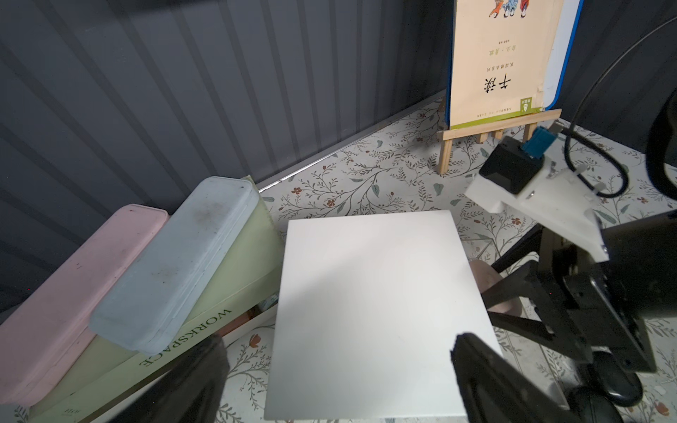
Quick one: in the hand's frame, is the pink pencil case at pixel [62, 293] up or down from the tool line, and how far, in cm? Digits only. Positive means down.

9.7

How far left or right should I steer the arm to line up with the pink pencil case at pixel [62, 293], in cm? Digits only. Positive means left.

28.9

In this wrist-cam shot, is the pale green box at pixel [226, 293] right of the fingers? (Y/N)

N

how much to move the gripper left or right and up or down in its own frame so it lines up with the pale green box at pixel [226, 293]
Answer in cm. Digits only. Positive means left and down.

(12.2, 10.5)

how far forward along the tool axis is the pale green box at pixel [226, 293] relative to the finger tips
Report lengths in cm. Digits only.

13.1

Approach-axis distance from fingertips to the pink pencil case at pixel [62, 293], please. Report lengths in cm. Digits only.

12.4

